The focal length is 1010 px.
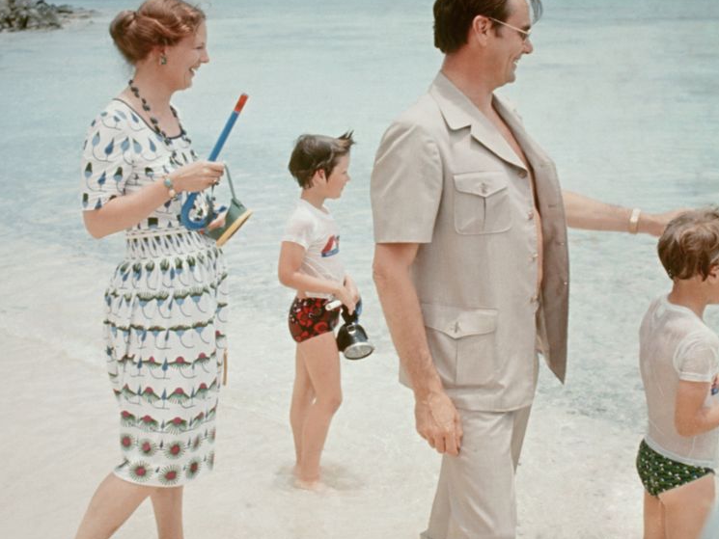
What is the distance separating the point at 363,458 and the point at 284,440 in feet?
1.18

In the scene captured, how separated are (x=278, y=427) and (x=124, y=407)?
158 centimetres

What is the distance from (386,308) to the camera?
7.87 feet

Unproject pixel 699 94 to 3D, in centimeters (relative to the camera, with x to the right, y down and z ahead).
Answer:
(673, -348, 2013)

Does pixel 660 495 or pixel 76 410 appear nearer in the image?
pixel 660 495

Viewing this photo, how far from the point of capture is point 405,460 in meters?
4.08

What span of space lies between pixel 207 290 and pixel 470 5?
109cm

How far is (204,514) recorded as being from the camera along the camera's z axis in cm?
362

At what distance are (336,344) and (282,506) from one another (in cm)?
63

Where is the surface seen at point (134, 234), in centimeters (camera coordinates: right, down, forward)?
(-63, -10, 283)

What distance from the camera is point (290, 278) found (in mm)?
3484

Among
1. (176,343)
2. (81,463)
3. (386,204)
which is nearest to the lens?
(386,204)

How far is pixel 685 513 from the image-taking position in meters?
2.50

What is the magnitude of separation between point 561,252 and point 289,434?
207 centimetres

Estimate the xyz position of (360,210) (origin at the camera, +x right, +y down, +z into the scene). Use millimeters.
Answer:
(8, -553, 9461)

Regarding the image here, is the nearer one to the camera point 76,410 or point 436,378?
point 436,378

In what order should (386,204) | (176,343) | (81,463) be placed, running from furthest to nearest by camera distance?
(81,463), (176,343), (386,204)

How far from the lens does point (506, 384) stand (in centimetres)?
244

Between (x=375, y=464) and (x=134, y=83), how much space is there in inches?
75.6

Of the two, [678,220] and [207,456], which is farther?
[207,456]

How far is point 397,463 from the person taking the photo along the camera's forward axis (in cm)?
405

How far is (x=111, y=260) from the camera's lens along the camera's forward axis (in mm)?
7489

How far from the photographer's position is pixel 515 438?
2653mm
